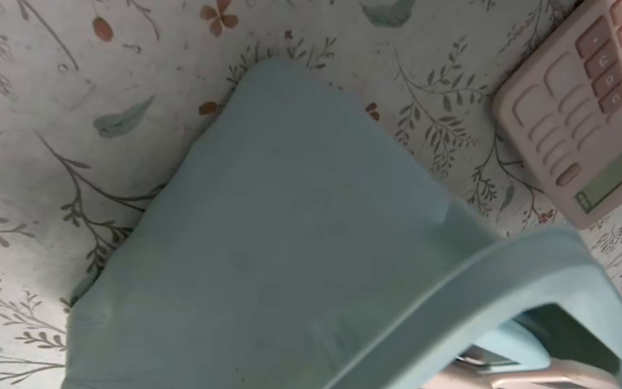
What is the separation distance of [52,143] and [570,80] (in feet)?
0.88

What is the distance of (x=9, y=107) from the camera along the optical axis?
17.2cm

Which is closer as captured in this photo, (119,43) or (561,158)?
(119,43)

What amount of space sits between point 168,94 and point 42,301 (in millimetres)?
118

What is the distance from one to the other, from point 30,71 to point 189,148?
0.07 metres

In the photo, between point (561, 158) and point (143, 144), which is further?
point (561, 158)

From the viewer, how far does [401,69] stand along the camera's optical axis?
0.800 ft

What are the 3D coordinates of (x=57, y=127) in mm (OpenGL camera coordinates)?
(-96, 23, -184)

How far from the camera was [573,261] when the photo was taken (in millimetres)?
96

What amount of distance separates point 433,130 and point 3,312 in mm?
241

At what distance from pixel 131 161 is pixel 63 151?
1.05 inches

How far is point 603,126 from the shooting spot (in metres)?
0.32

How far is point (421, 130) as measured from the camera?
0.28 m

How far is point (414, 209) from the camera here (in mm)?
124

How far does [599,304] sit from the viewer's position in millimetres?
117

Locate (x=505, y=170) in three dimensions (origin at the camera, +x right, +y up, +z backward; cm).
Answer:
(13.6, 1.4, -34.3)

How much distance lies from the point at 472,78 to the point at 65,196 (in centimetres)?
21.1

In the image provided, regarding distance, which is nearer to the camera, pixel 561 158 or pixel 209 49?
pixel 209 49

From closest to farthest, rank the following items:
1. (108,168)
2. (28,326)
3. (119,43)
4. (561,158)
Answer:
(119,43) < (108,168) < (28,326) < (561,158)

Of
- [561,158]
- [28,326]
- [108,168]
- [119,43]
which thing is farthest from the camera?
[561,158]

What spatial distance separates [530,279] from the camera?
9.1 cm

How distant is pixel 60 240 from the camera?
0.21 meters

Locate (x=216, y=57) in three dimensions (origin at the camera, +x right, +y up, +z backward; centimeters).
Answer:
(-3.8, 4.9, -19.7)
